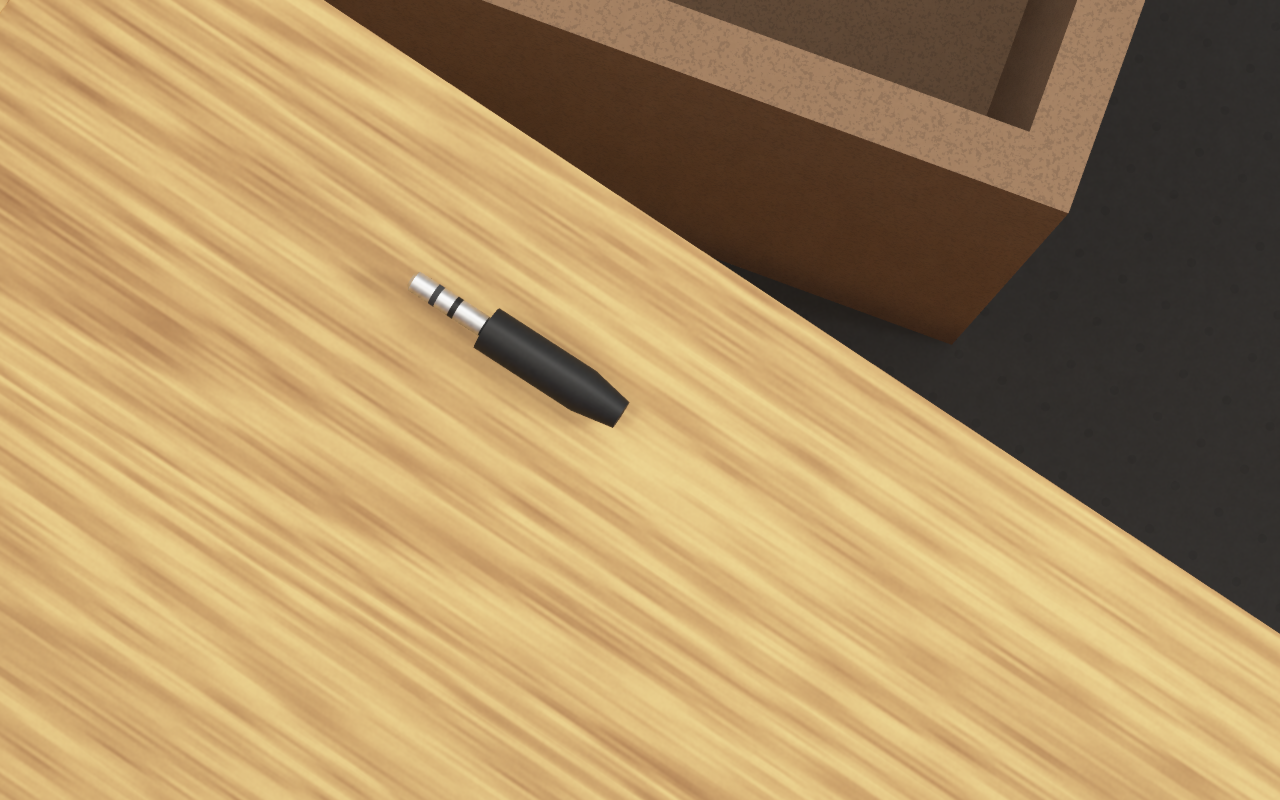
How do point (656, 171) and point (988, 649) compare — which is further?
point (656, 171)

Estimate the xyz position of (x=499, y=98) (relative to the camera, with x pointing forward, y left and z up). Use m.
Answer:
(0.666, 0.031, 0.066)

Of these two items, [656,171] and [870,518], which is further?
[656,171]

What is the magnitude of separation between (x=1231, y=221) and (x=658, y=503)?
0.347m

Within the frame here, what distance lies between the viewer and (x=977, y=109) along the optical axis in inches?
30.89

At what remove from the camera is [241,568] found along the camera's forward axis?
477 millimetres

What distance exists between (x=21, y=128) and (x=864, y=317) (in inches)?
13.31

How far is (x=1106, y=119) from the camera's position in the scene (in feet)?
2.583

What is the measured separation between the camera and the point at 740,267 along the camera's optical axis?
0.784 m

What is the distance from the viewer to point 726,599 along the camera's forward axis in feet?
1.561

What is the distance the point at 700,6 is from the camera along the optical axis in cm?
78.7

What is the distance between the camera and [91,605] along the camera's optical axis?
47.6 centimetres

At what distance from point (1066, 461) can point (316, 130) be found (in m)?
0.342

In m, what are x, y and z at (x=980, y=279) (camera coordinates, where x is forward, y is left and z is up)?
(0.669, -0.074, 0.026)

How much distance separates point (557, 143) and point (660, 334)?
22.3 centimetres

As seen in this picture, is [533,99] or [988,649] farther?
[533,99]

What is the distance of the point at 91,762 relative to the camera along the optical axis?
0.474 m

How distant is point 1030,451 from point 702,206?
0.124 metres

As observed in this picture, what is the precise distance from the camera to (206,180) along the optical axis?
1.582 ft

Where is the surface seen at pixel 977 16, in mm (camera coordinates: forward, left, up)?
(787, -87, 99)

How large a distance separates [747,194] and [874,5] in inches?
5.29
